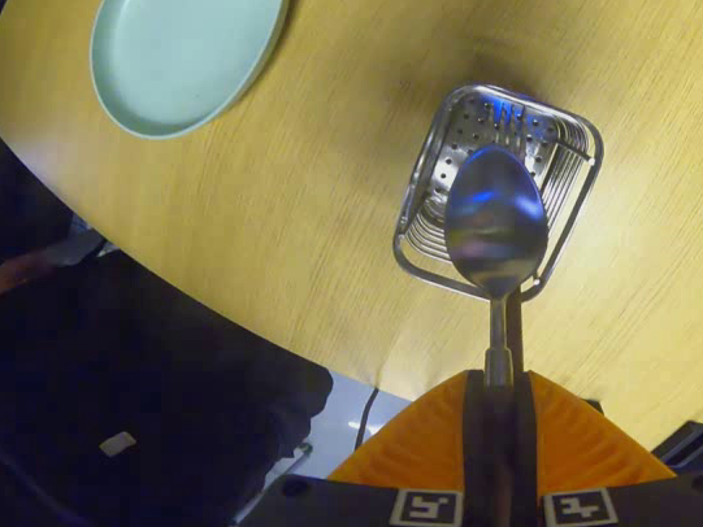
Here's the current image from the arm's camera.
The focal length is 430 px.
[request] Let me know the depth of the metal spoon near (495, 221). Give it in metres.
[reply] 0.131
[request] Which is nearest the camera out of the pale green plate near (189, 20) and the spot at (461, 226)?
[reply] spot at (461, 226)
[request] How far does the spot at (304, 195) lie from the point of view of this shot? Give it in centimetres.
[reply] 30.8
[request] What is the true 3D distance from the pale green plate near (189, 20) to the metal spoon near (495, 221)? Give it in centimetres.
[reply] 30.7
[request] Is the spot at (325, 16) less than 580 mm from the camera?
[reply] yes
